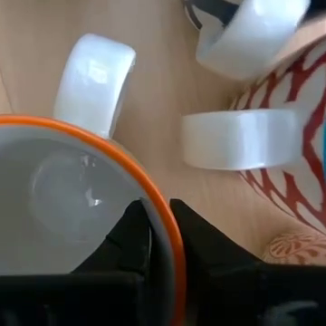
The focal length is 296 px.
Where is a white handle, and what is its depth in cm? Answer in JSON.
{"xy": [97, 76], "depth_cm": 9.2}
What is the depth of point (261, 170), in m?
0.115
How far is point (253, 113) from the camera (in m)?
0.087
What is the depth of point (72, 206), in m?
0.172
